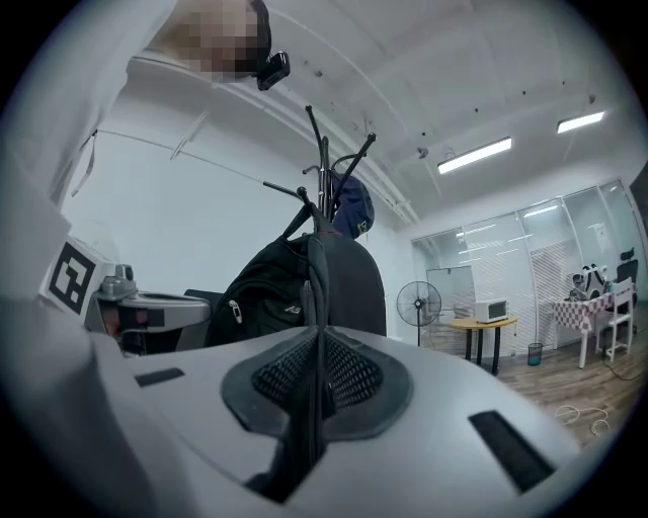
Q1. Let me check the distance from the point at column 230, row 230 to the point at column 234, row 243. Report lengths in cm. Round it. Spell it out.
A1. Eleven centimetres

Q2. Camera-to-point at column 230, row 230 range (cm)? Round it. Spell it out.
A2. One hundred eleven centimetres

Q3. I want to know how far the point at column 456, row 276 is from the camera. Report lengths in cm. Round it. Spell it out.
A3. Two hundred seventy-five centimetres

